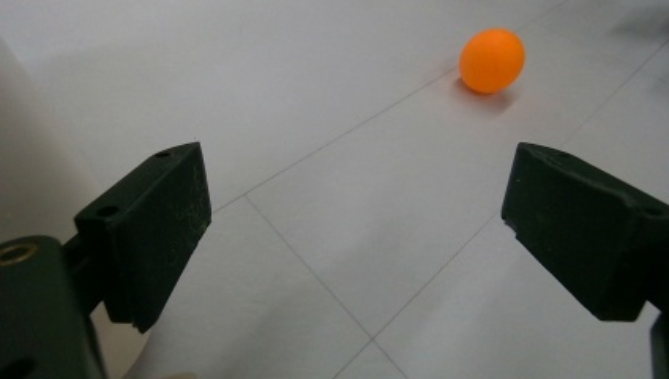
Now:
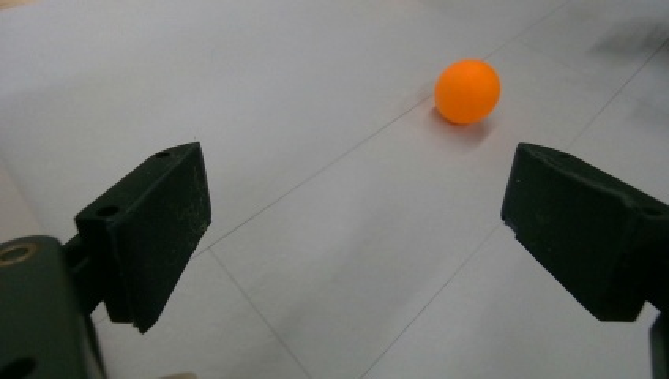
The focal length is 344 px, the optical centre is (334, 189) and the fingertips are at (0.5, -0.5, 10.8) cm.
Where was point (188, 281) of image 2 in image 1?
[226, 224]
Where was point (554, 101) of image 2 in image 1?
[575, 77]
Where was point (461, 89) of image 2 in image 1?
[487, 58]
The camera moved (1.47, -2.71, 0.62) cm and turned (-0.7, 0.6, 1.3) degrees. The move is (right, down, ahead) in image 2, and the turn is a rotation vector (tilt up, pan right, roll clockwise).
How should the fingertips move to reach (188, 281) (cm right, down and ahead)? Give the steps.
Match in image 1: (226, 224)
Lens distortion: small
Corrected for the turn = (226, 224) rotated by (0.7, -0.6, -1.3) degrees = (223, 222)
Shift in y = 222 - 281 = -59 px
Pixels from centre = 222 - 189 = 33 px
Depth = (focal length * move down - pixels from centre * move ahead) / shift = (344 * (-2.71) - 33 * 0.62) / (-59) = (-932.24 - 20.46) / (-59) = -952.7 / (-59) = 16.1 cm
Right of the camera = (x - centre x) * depth / focal length = (188 - 334) * 16.1 / 344 = -6.8 cm
Down from the camera = (y - centre y) * depth / focal length = (281 - 189) * 16.1 / 344 = 4.3 cm
From the fingertips = (right, down, depth) - fingertips = (-6.8, 4.3, 16.1) - (0.5, -0.5, 10.8) = (-7.3, 4.8, 5.3) cm
Between the fingers? no
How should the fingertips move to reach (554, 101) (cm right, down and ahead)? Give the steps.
Match in image 1: (575, 77)
Lens distortion: small
Corrected for the turn = (575, 77) rotated by (0.7, -0.6, -1.3) degrees = (568, 68)
Shift in y = 68 - 101 = -33 px
Pixels from centre = 68 - 189 = -121 px
Depth = (focal length * move down - pixels from centre * move ahead) / shift = (344 * (-2.71) - (-121) * 0.62) / (-33) = (-932.24 - (-75.02)) / (-33) = -857.22 / (-33) = 26.0 cm
Right of the camera ~ 16.9 cm
Down from the camera ~ -6.7 cm
From the fingertips = (right, down, depth) - fingertips = (16.9, -6.7, 26.0) - (0.5, -0.5, 10.8) = (16.4, -6.2, 15.2) cm
Between the fingers? no
